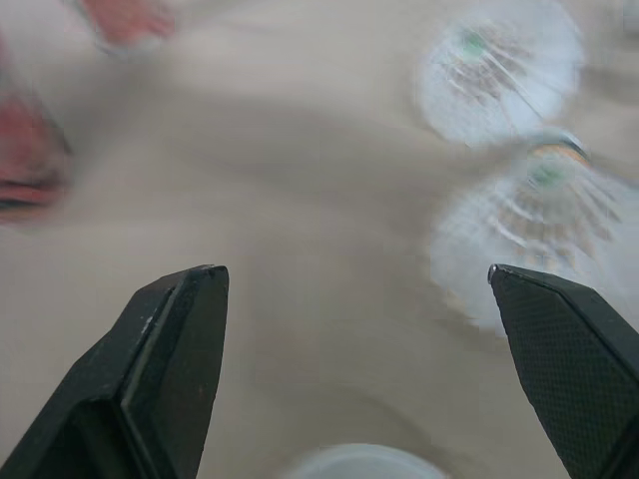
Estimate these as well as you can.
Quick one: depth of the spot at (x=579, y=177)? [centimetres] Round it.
roughly 15 centimetres
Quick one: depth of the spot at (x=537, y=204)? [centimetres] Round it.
roughly 15 centimetres
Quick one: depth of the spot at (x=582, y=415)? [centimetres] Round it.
roughly 7 centimetres
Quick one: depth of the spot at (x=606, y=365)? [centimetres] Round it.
roughly 6 centimetres
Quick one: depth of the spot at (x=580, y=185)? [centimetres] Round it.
roughly 15 centimetres
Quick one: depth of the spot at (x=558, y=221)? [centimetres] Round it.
roughly 14 centimetres
